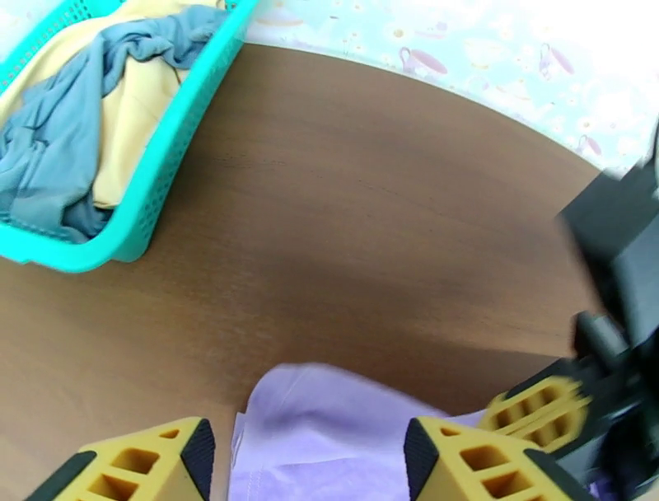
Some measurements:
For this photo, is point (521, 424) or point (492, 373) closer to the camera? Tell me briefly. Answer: Point (521, 424), it seems.
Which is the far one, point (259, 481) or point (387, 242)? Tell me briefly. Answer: Point (387, 242), I'd say.
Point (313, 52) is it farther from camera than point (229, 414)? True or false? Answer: true
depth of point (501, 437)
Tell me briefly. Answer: Somewhere near 6.8 cm.
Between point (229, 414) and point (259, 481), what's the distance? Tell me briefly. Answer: Around 5.4 cm, point to point.
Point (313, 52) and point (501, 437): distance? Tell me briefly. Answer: Just about 39.9 cm.
